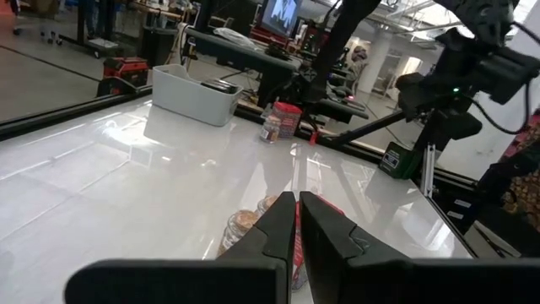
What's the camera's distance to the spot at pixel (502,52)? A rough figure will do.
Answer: Maybe 17 inches.
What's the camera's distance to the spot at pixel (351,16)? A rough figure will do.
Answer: Maybe 24 inches.
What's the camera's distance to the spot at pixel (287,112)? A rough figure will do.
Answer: Maybe 25 inches.
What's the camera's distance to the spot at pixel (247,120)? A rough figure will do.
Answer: Maybe 29 inches.
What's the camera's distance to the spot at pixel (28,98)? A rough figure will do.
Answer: Maybe 82 inches.
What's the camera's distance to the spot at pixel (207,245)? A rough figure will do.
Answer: Maybe 12 inches.
